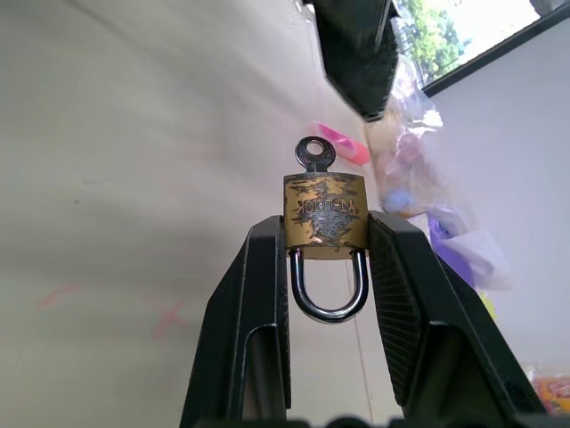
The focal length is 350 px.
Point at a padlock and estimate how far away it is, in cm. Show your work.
Pixel: (325, 213)
Edge pixels: (285, 229), (366, 229)
Size in the image = 366 - 285 = 81 px
True size ≈ 2.2 cm
Distance from the camera = focal length * true size / size in the image = 350 * 2.2 / 81 = 9.5 cm
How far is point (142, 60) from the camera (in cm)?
25.8
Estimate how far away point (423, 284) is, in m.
0.06
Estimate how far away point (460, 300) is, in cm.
6.3
